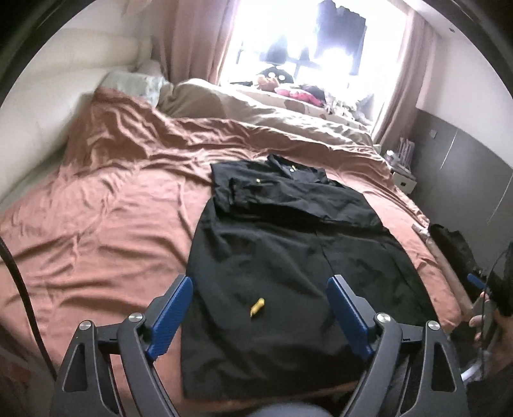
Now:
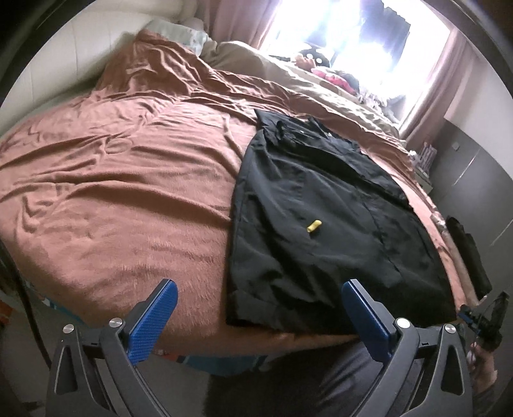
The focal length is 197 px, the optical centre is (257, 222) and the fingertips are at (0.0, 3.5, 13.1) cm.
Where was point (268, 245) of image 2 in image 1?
[211, 338]
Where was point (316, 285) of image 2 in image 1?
[254, 366]
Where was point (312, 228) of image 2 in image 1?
[255, 310]
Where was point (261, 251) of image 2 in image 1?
[205, 344]
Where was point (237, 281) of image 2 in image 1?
[187, 372]
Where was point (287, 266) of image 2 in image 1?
[229, 353]
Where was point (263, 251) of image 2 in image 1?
[206, 343]
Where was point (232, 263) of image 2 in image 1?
[183, 359]
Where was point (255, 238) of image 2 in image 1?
[199, 333]
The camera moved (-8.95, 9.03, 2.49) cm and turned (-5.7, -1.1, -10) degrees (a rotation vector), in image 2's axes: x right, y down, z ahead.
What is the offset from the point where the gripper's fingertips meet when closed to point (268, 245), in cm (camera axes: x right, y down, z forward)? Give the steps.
In image 1: (211, 338)
Lens distortion: too large to triangulate
Depth ≈ 21.0 cm
Right of the camera = (x - centre x) × depth / focal length = (268 - 257) × 21.0 / 197 = 1.2 cm
Down from the camera = (y - centre y) × depth / focal length = (245 - 222) × 21.0 / 197 = 2.5 cm
Offset = (right, down, depth) - fingertips = (1.2, 2.5, 21.0) - (0.0, 3.5, 13.1) = (1.2, -1.0, 7.9) cm
Would closing now pinch that exact spot? no
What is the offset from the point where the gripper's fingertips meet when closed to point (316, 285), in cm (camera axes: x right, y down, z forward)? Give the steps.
In image 1: (254, 366)
Lens distortion: too large to triangulate
Depth ≈ 18.8 cm
Right of the camera ≈ 6.0 cm
Down from the camera ≈ 6.5 cm
Offset = (right, down, depth) - fingertips = (6.0, 6.5, 18.8) - (0.0, 3.5, 13.1) = (6.0, 3.0, 5.7) cm
Would closing now pinch that exact spot? no
